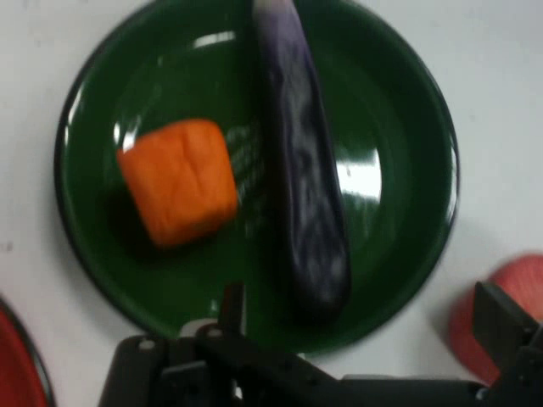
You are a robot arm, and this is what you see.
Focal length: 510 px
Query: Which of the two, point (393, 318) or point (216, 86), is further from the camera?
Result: Point (216, 86)
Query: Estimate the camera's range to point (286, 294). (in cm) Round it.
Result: 30 cm
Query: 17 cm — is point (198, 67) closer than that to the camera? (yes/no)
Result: No
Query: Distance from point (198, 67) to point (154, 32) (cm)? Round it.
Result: 3 cm
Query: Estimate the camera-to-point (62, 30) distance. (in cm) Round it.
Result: 33 cm
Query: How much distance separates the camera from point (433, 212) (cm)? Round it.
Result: 31 cm
